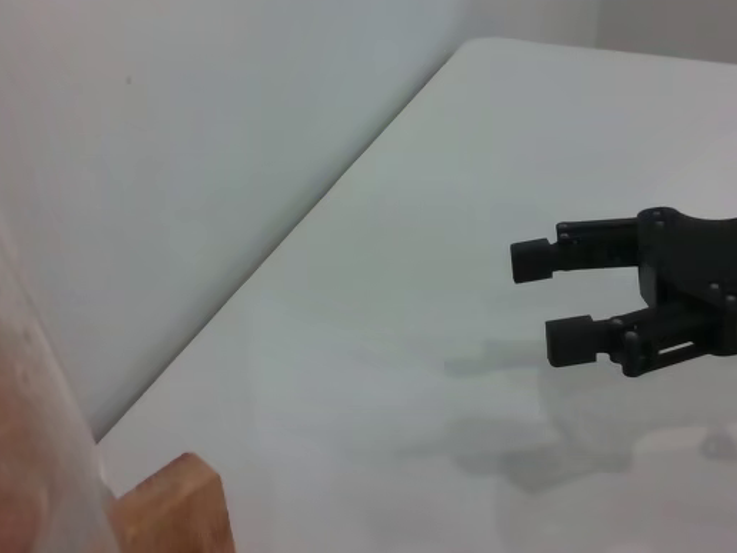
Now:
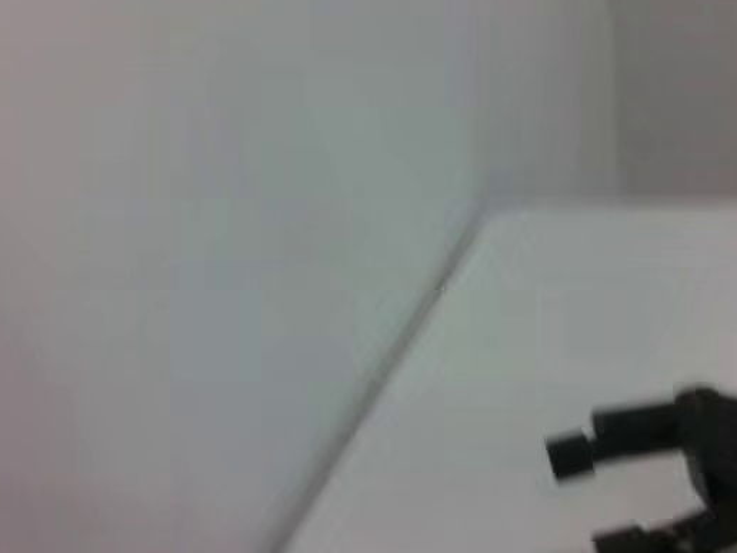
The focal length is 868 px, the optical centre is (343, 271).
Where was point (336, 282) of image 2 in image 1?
[312, 95]
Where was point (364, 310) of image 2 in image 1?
[335, 132]
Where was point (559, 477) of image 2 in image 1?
[516, 281]
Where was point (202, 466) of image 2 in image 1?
[162, 247]
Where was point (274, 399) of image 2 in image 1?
[239, 199]
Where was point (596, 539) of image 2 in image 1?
[548, 322]
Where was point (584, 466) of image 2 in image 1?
[543, 274]
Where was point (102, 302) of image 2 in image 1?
[81, 54]
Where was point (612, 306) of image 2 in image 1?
[577, 158]
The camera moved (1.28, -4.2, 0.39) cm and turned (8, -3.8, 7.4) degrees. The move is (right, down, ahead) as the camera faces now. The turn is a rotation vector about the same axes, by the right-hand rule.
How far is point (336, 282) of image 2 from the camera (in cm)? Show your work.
Same point in image 1: (312, 95)
Lens distortion: small
Corrected for the turn = (312, 95) rotated by (-8, 3.8, -7.4) degrees = (355, 220)
Shift in y = 220 - 282 = -62 px
Pixels from centre = 220 - 271 = -51 px
Depth = (focal length * move down - pixels from centre * move ahead) / shift = (868 * (-4.2) - (-51) * 0.39) / (-62) = (-3645.6 - (-19.89)) / (-62) = -3625.71 / (-62) = 58.5 cm
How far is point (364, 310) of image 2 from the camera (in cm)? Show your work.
Same point in image 1: (335, 132)
Lens distortion: small
Corrected for the turn = (335, 132) rotated by (-8, 3.8, -7.4) degrees = (382, 252)
Shift in y = 252 - 310 = -58 px
Pixels from centre = 252 - 271 = -19 px
Depth = (focal length * move down - pixels from centre * move ahead) / shift = (868 * (-4.2) - (-19) * 0.39) / (-58) = (-3645.6 - (-7.41)) / (-58) = -3638.19 / (-58) = 62.7 cm
